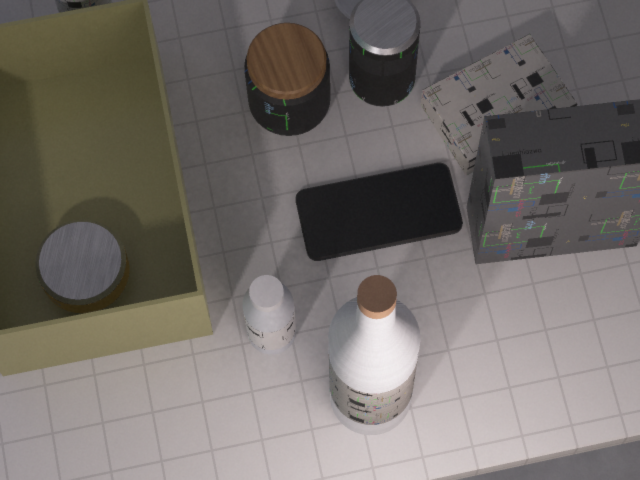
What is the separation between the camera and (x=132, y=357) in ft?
5.060

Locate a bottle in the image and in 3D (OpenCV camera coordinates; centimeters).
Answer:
(373, 358), at (4.3, 9.5, 131.7)

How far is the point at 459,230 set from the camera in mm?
1577

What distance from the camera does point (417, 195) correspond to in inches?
62.44

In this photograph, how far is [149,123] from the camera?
5.320ft

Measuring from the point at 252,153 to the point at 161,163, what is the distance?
8.9cm

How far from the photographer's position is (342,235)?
1573 mm

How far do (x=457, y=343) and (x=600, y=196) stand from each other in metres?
0.208

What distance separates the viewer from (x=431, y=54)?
5.403 feet

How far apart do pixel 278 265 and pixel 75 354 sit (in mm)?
210

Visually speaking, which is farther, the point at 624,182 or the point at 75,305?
the point at 75,305

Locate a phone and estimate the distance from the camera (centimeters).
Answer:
(378, 211), 158.1 centimeters

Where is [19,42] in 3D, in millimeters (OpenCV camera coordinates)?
(-285, -188, 1562)

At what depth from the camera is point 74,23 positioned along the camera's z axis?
1549 millimetres

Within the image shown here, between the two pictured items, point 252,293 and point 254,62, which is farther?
point 254,62

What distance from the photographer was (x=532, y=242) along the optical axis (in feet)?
5.013

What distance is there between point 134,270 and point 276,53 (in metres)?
0.247

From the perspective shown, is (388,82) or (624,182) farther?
(388,82)

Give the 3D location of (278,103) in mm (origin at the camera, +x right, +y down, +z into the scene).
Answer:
(-39, -128, 1545)
